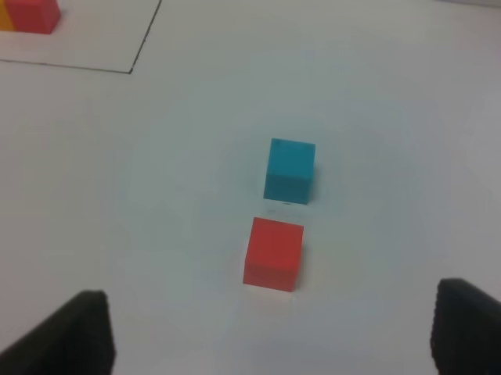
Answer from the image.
### What is the depth gap between the gripper fingertips and the blue cube at (290, 169), along the approach direction only? Use a full sentence.
Along the gripper's pointing direction, the blue cube at (290, 169) lies ahead of the fingertips by 11.2 in.

### Please say if the blue cube at (290, 169) is on the left or right of the tool. Use a full sentence.
Horizontally, the blue cube at (290, 169) is offset from the gripper to the right.

